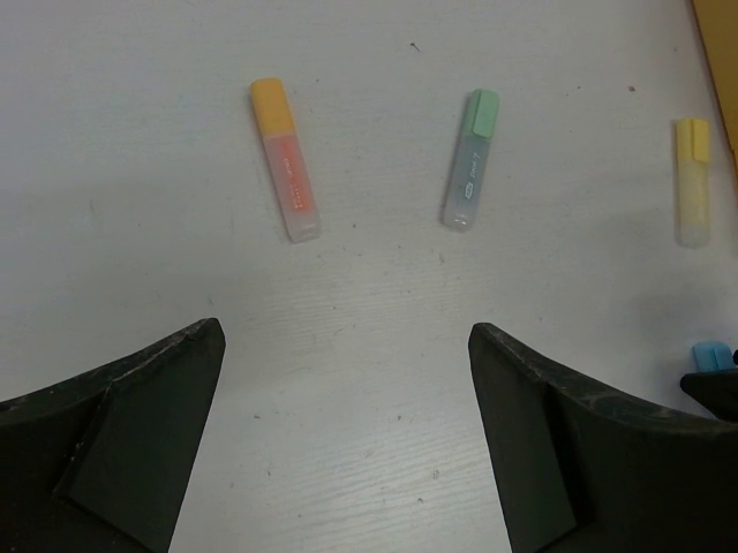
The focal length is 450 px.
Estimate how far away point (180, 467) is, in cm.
11.6
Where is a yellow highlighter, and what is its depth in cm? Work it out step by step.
Pixel: (693, 131)
Edges: (692, 119), (694, 246)
Apparent size = √((694 − 692)² + (246 − 119)²) = 127 px
Physical size ≈ 11.3 cm
Depth = focal length × physical size ÷ apparent size = 450 × 11.3 ÷ 127 = 40.0 cm
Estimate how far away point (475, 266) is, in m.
0.340
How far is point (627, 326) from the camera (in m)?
0.357
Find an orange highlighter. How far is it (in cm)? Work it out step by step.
Pixel: (272, 112)
Edges: (264, 80), (307, 240)
Apparent size = √((307 − 264)² + (240 − 80)²) = 166 px
Physical size ≈ 11.6 cm
Depth = focal length × physical size ÷ apparent size = 450 × 11.6 ÷ 166 = 31.4 cm
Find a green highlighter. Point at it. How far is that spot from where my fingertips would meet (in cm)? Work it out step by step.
Where the fingertips would meet: at (344, 331), depth ≈ 14.9 cm
Green highlighter: at (480, 115), depth ≈ 34.8 cm
Ahead = object depth − fingertip depth = 34.8 − 14.9 = 19.9 cm
Right of the fingertips ≈ 9.8 cm
Down from the fingertips ≈ -14.4 cm
Distance = √(ahead² + right² + down²) = √(19.9² + 9.8² + (-14.4)²) = 26.4 cm
